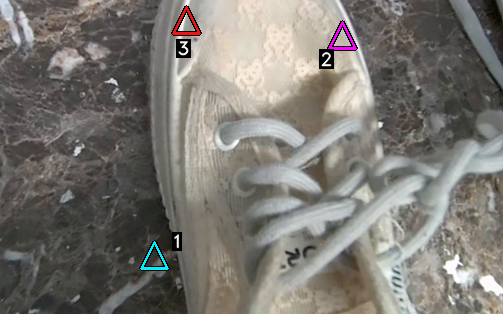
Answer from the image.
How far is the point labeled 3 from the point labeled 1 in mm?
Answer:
92
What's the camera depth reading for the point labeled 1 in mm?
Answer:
156
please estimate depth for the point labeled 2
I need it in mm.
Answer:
146
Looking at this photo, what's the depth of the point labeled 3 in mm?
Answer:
127
